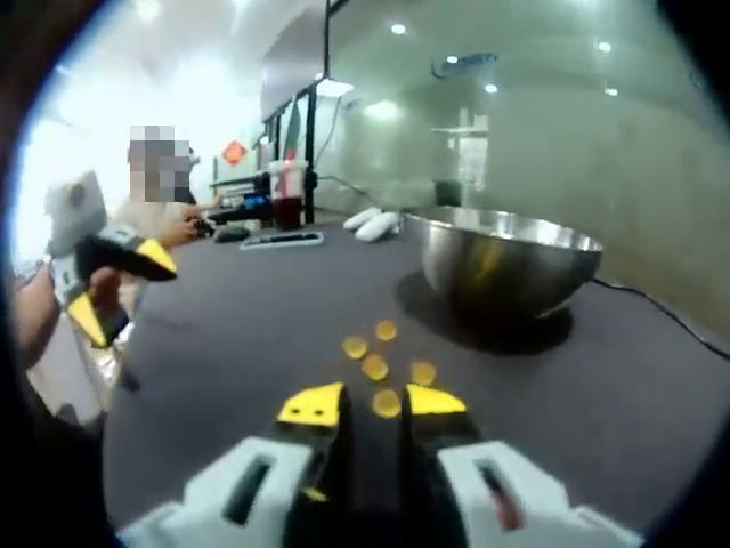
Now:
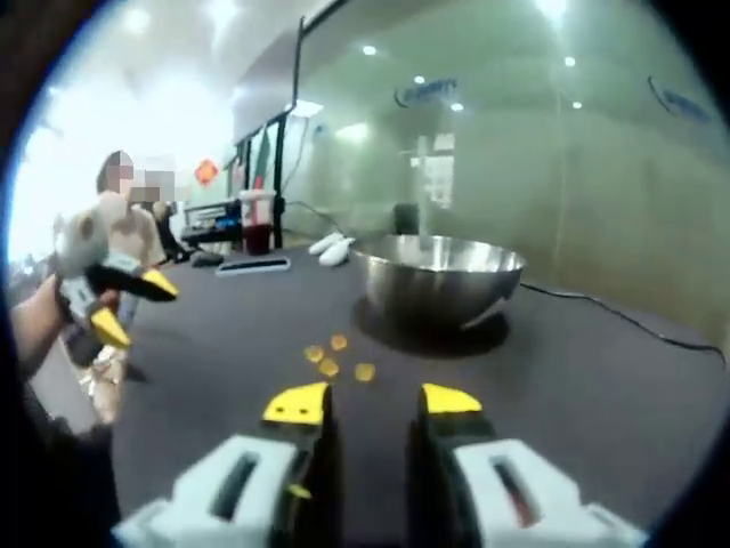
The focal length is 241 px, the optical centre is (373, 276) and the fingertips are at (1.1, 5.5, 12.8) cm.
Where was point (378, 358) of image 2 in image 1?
[434, 352]
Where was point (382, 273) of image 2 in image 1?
[444, 240]
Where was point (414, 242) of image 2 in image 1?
[473, 215]
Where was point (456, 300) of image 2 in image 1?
[530, 281]
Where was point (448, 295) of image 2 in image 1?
[521, 273]
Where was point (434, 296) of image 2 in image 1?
[503, 273]
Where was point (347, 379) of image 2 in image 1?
[397, 382]
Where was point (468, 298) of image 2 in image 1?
[544, 279]
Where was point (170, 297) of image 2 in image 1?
[170, 275]
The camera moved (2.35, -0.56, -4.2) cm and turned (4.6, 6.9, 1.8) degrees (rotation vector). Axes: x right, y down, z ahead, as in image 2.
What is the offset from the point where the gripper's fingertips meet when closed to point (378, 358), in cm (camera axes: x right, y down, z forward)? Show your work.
Match in image 1: (434, 352)
Lens distortion: too large to triangulate
Estimated depth ≈ 21.3 cm
Right of the camera ≈ 0.4 cm
Down from the camera ≈ 7.5 cm
Offset = (right, down, depth) - fingertips = (0.4, 7.5, 21.3) - (1.1, 5.5, 12.8) = (-0.7, 2.0, 8.5) cm
Is that point where the fingertips would close? no
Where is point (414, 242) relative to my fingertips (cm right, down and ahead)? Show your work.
Match in image 1: (473, 215)
Lens distortion: too large to triangulate
Estimated depth ≈ 34.8 cm
Right of the camera = (x - centre x) × depth / focal length = (414 - 373) × 34.8 / 241 = 5.9 cm
Down from the camera = (y - centre y) × depth / focal length = (242 - 276) × 34.8 / 241 = -4.9 cm
Offset = (right, down, depth) - fingertips = (5.9, -4.9, 34.8) - (1.1, 5.5, 12.8) = (4.8, -10.4, 22.0) cm
Is that point where the fingertips would close? no
